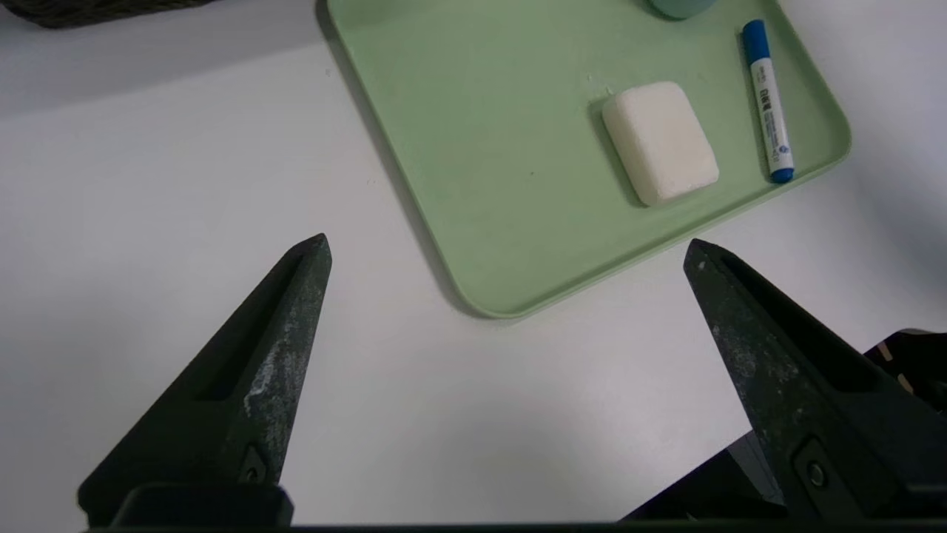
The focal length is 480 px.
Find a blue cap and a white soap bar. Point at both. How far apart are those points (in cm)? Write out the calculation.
Blue cap: at (755, 30), depth ≈ 40.1 cm
White soap bar: at (652, 124), depth ≈ 33.5 cm
Gap in the image plane ≈ 15.2 cm
Depth gap = 40.1 − 33.5 = 6.6 cm
Distance = √(gap in the image plane² + depth gap²) = √(15.2² + 6.6²) = 16.6 cm
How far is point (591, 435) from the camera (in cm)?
30.3
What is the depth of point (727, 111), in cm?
39.0
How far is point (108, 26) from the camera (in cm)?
29.2
